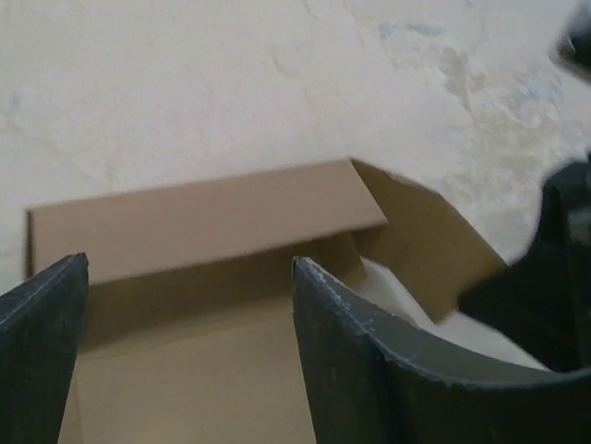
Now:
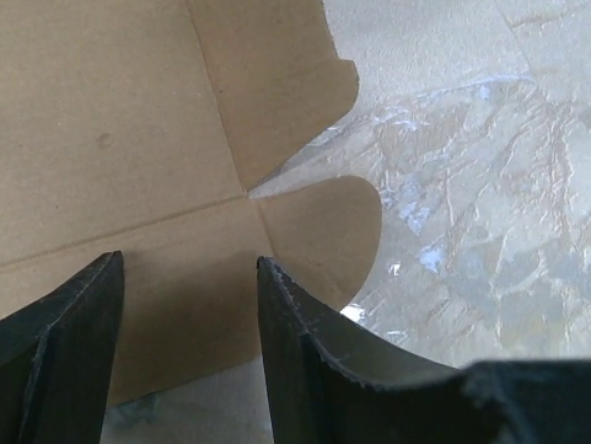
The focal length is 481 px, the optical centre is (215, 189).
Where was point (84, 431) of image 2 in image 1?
on the gripper
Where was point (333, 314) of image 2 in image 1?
on the gripper
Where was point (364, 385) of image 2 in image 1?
on the gripper
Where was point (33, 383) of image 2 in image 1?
on the gripper
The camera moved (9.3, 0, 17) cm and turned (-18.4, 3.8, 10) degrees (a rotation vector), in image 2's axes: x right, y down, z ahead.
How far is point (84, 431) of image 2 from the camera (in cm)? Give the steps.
Match in image 1: it moves with the camera, so can't triangulate
Depth ≈ 10.3 cm
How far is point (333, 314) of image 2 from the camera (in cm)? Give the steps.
Match in image 1: it moves with the camera, so can't triangulate
Depth ≈ 9.8 cm
